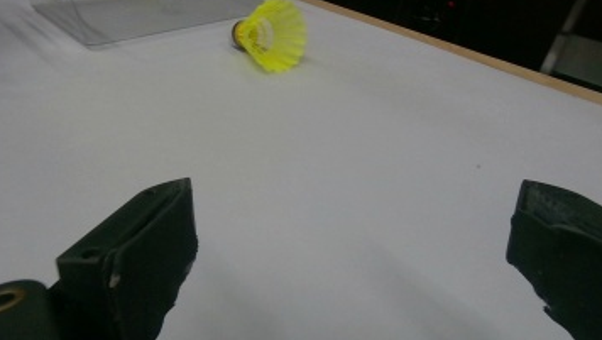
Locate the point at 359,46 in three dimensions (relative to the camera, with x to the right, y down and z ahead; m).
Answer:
(0.067, -0.140, 0.417)

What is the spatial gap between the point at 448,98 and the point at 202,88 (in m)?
0.217

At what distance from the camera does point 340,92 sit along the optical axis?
0.326 metres

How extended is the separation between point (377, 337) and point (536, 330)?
7.2 cm

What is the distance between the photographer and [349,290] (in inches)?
6.62

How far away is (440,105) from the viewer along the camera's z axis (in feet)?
1.042

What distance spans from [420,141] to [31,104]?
289mm

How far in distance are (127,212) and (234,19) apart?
43.3 centimetres

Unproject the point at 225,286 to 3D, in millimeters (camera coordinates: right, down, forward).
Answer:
(-34, 53, 166)

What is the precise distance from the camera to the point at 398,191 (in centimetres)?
22.5

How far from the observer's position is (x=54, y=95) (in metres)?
0.288

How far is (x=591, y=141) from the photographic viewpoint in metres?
0.287

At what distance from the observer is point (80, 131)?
0.254 m

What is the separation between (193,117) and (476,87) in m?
0.265

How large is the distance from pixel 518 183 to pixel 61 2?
417 millimetres

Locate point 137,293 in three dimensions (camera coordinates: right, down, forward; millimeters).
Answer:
(-31, 23, 69)

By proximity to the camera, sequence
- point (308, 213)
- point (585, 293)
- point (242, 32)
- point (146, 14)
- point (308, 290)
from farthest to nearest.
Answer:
1. point (146, 14)
2. point (242, 32)
3. point (308, 213)
4. point (308, 290)
5. point (585, 293)

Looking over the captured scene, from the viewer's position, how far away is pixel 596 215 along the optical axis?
0.063 m

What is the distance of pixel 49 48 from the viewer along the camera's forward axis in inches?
14.04

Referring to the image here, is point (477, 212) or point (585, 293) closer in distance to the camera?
point (585, 293)

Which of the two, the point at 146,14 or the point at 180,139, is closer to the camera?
the point at 180,139

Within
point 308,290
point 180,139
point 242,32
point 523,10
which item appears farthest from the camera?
point 523,10

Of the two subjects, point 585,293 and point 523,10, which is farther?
point 523,10
